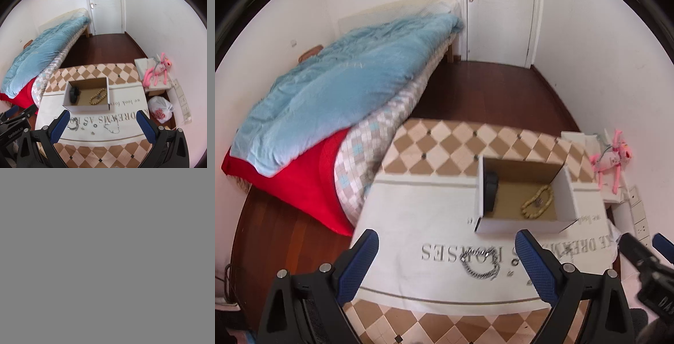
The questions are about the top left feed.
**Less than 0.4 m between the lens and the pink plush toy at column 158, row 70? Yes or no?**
no

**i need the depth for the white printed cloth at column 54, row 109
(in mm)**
approx. 346 mm

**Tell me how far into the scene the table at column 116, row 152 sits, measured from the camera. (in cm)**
approx. 22.4 cm

